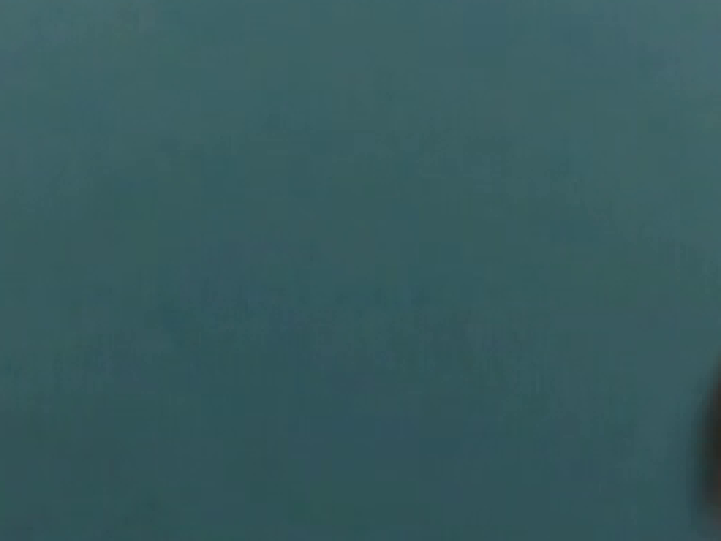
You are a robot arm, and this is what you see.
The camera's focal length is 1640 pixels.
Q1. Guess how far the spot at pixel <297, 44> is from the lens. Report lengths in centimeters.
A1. 49.0 centimeters

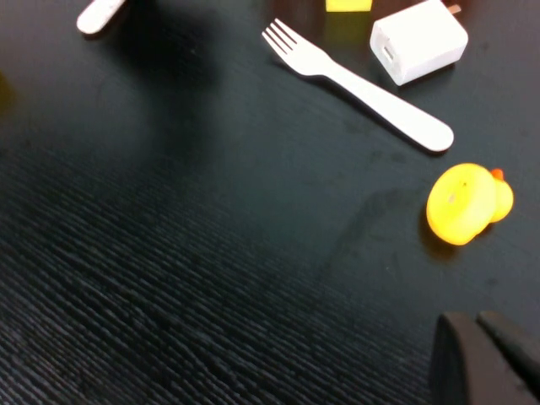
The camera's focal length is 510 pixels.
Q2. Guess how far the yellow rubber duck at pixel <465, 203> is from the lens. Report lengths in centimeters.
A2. 30.2 centimeters

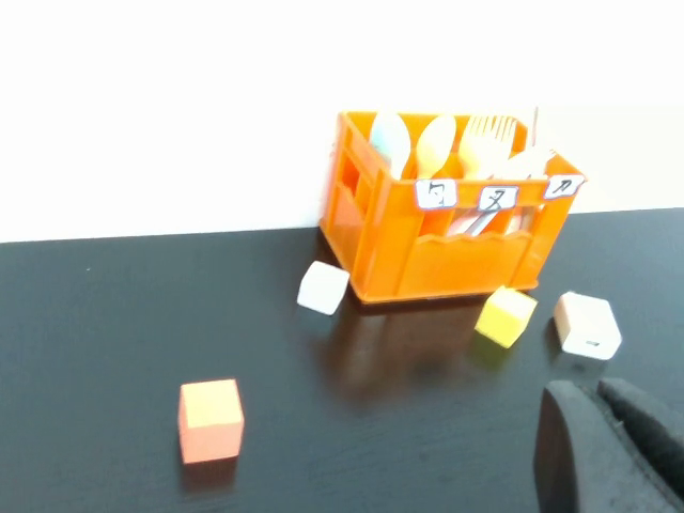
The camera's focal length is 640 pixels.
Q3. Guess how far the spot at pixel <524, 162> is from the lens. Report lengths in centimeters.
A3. 61.6 centimeters

